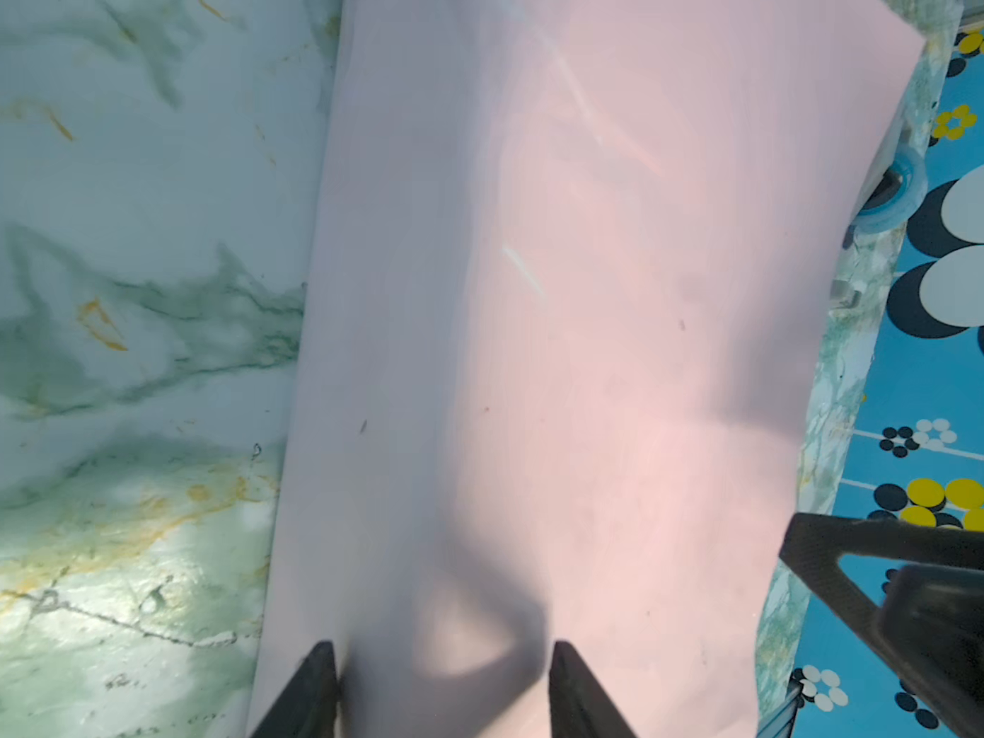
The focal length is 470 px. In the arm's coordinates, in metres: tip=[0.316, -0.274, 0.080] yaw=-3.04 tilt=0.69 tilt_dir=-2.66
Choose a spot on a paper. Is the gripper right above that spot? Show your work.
Paper: pixel (593, 175)
Spot straight below the gripper: (437, 668)
Gap right in the picture ≈ 0.021 m
Gap up in the picture ≈ 0.085 m
Picture right, in the arm's axes = (cos(yaw), sin(yaw)) = (cos(-3.04), sin(-3.04)) = (-0.995, -0.101)
Picture up, in the arm's axes = (-sin(yaw), cos(yaw)) = (0.101, -0.995)
Move = gap right * picture right + gap up * picture up = 0.021 * (-0.995, -0.101) + 0.085 * (0.101, -0.995) = (-0.012, -0.087) m
Goal = tip + move = (0.316, -0.274) + (-0.012, -0.087) = (0.304, -0.361) m
Distance to move = sqrt((-0.012)^2 + (-0.087)^2) = 0.088 m
Lined up (within 0.02 m)? 0.088 >= 0.02, so no
